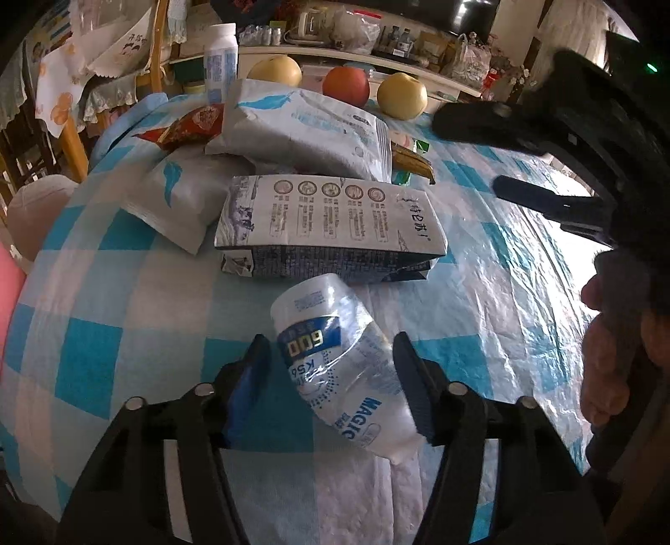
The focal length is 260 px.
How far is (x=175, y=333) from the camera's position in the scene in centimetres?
11.8

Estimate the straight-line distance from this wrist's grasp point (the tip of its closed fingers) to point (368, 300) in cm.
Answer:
3.6

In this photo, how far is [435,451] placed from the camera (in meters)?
0.103

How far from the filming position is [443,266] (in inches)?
6.96

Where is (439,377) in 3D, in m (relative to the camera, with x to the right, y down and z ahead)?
(0.038, 0.037, 0.080)

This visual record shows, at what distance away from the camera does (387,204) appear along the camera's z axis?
0.151 meters

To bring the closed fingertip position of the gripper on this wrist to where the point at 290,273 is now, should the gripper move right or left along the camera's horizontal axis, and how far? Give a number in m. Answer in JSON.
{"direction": "left", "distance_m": 0.022}

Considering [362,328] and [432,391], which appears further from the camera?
[362,328]

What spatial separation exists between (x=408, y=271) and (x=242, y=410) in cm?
11.8

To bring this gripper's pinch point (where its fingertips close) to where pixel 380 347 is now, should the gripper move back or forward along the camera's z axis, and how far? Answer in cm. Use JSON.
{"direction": "back", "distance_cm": 2.1}

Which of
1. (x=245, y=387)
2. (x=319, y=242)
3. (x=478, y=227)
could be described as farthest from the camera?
(x=478, y=227)

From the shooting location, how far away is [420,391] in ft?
0.258

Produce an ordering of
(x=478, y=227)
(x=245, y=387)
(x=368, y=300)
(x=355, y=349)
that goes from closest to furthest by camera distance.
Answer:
(x=245, y=387) → (x=355, y=349) → (x=368, y=300) → (x=478, y=227)

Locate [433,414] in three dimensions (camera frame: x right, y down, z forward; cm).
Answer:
(3.2, 4.4, 6.7)

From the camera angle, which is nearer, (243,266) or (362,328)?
(362,328)

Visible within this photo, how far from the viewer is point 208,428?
5.7cm

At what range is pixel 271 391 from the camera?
113mm

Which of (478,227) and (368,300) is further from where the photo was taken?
(478,227)

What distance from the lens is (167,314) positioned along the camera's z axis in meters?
0.123

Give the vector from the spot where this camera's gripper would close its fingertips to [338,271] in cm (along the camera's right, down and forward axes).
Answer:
(0.4, -3.6, 1.5)

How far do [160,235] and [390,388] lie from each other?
0.569 feet

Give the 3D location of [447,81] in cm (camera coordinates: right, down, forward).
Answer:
(65.5, -108.6, 103.9)

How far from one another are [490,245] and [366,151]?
0.139 metres

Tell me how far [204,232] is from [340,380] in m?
0.122

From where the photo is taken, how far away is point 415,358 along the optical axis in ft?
0.294

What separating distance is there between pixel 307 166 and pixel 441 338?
13.9 centimetres

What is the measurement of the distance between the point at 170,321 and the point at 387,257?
0.126 meters
